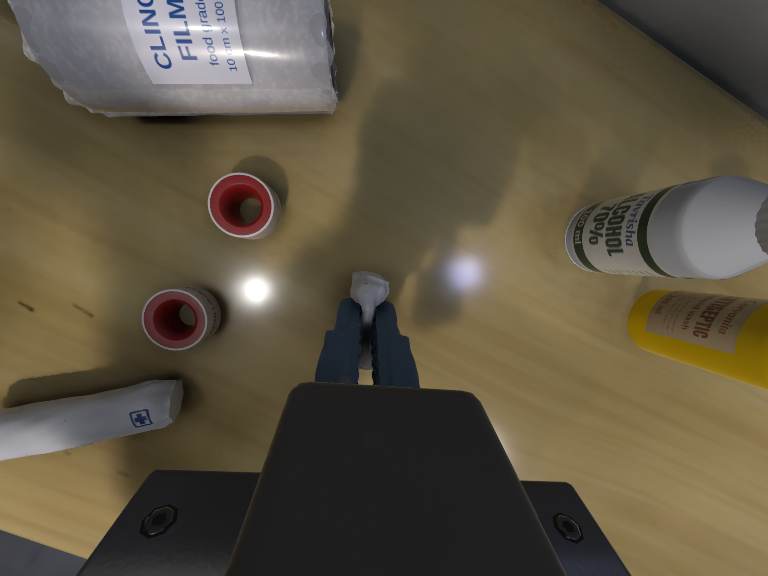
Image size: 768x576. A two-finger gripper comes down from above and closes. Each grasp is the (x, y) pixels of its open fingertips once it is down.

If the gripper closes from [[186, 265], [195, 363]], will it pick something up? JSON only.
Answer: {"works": true}

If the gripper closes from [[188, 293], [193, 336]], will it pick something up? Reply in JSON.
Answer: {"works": false, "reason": "too_narrow"}

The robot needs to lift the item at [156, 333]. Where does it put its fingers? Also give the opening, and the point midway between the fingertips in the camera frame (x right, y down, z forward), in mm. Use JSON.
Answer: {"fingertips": [[169, 269], [208, 359]], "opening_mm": 55, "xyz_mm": [-111, 16, 172]}

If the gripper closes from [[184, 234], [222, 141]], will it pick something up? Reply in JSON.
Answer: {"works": false, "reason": "slips"}

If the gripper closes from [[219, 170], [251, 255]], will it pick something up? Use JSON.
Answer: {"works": true}

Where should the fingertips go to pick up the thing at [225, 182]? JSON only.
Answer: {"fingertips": [[231, 254], [269, 163]]}

